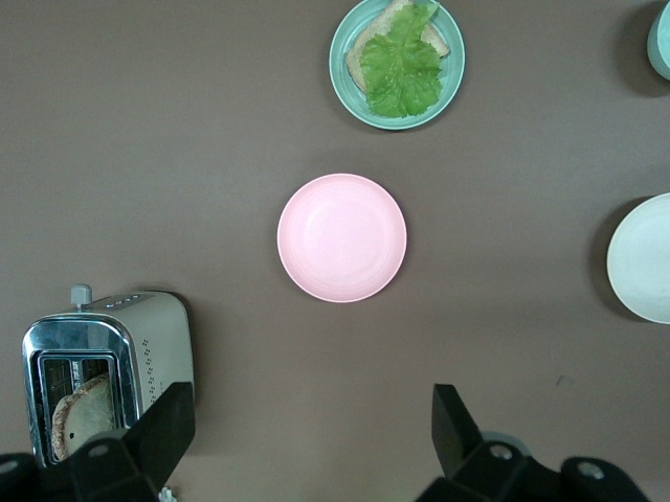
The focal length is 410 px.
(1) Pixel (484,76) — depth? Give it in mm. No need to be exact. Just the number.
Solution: 608
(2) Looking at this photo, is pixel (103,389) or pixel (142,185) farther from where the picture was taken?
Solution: pixel (142,185)
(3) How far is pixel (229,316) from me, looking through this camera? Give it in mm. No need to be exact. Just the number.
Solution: 674
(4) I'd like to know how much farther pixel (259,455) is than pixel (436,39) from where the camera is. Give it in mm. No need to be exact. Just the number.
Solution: 108
